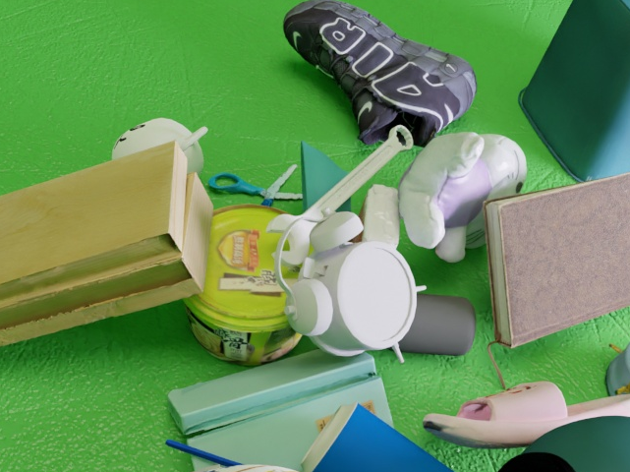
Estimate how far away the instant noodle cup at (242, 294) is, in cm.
86.4
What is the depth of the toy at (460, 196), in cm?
92.2
